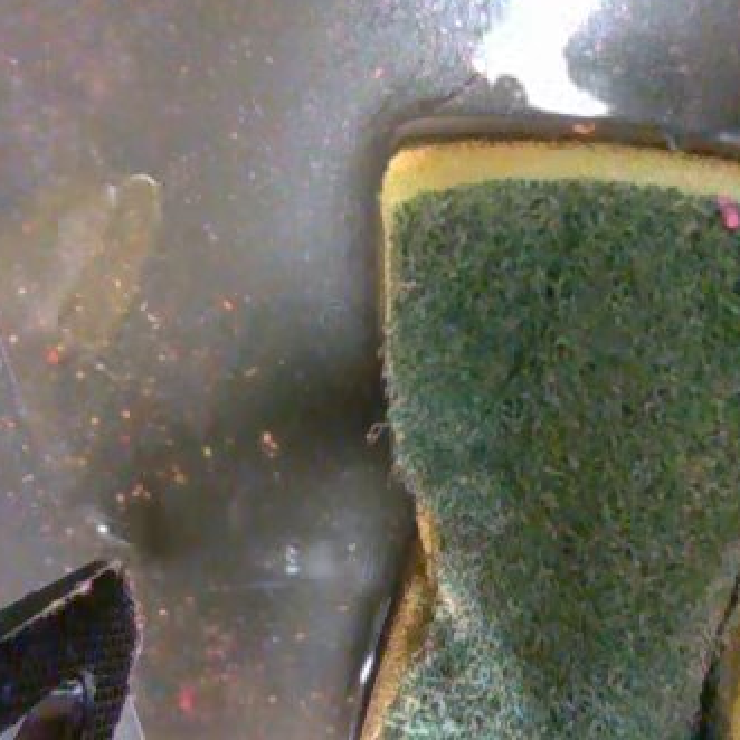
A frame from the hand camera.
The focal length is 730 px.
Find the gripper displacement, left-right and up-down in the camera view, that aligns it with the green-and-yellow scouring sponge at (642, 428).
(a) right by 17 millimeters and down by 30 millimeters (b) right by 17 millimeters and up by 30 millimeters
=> (b)
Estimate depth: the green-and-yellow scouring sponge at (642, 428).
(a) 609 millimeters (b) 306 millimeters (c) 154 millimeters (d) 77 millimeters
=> (d)
